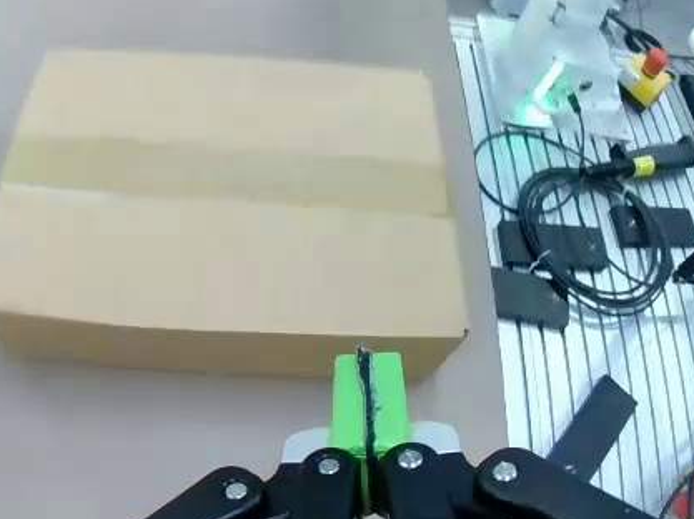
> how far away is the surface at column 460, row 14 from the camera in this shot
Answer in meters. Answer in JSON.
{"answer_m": 2.113}
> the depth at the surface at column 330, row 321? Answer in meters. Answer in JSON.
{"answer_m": 0.402}
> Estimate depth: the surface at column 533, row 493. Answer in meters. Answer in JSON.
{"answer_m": 0.094}
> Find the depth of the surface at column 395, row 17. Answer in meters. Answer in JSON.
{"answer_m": 0.708}
